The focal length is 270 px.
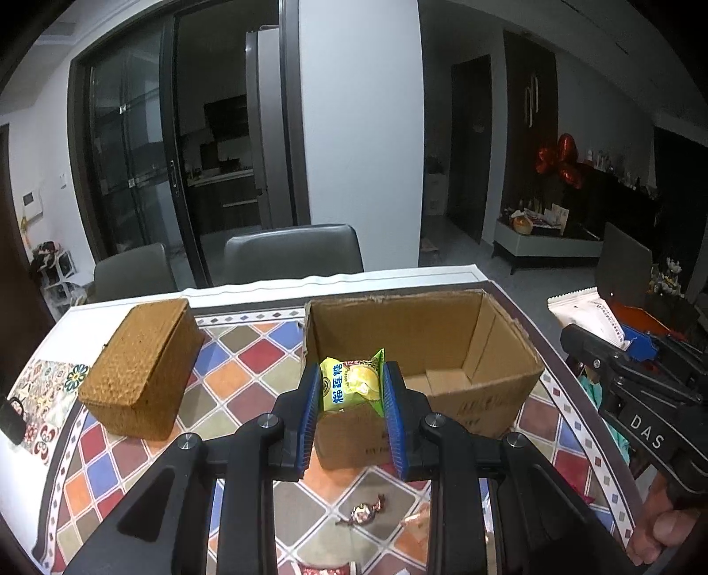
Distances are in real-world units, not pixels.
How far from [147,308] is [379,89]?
125.7 centimetres

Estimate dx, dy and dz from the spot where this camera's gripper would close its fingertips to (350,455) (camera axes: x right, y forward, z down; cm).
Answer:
(0.0, 12.1, 12.7)

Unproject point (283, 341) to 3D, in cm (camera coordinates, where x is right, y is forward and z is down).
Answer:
(-12.0, 47.7, 7.3)

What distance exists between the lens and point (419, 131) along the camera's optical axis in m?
1.112

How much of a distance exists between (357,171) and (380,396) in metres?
1.280

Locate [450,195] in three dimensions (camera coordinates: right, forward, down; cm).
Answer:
(129.3, 318.9, -136.8)

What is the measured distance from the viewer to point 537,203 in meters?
2.004

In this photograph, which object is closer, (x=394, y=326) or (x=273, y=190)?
(x=394, y=326)

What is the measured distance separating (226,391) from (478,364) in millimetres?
380

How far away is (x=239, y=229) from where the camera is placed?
306.2cm

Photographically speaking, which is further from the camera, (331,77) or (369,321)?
(331,77)

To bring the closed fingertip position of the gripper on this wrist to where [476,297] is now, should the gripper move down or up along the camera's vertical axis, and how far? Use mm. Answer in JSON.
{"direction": "up", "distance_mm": 39}

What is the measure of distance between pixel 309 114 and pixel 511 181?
189.0cm

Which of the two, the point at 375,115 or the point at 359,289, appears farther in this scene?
the point at 375,115

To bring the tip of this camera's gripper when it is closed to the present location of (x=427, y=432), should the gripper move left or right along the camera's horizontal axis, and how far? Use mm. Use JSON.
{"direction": "right", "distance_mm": 23}

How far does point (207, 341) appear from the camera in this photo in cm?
48.1

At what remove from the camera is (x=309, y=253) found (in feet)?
2.232

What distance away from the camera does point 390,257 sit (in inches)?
58.62

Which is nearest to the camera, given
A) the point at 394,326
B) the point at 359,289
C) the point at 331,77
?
the point at 394,326

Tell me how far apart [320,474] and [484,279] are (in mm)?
586

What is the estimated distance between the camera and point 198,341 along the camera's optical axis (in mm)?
456

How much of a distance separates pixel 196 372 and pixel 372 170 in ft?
3.810

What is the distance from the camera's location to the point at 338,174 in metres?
1.204

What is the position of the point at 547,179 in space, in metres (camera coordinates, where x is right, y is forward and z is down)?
(1.836, 1.866, -1.137)

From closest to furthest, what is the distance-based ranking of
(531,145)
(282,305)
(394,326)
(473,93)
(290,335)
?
(394,326) → (290,335) → (282,305) → (531,145) → (473,93)

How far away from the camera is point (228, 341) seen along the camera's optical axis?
47.8cm

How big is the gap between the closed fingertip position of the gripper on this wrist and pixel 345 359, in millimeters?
238
